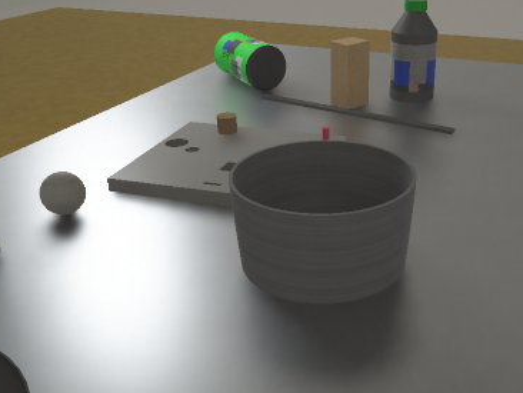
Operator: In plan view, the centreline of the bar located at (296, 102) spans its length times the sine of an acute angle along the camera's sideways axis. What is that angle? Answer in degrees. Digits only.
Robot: 51
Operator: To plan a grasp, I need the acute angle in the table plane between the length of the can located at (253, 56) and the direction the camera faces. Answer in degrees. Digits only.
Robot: 25
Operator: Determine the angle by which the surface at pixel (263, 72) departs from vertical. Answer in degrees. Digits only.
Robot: 0
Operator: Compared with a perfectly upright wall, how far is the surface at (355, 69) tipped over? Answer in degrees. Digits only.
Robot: 0
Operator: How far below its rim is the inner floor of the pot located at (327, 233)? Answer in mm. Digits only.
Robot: 69
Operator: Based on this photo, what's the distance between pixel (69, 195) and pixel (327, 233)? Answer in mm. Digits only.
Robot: 271
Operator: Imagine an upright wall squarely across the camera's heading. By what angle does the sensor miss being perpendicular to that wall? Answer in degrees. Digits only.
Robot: 65
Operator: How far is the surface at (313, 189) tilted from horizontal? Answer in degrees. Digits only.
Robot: 86
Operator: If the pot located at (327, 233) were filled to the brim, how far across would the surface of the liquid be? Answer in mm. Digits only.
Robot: 137
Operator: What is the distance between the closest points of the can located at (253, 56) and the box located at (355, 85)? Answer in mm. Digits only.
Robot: 106
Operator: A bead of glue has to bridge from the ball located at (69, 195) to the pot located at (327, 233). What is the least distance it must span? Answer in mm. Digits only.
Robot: 164
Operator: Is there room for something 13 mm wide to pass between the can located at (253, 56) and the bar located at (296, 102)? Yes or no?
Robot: yes
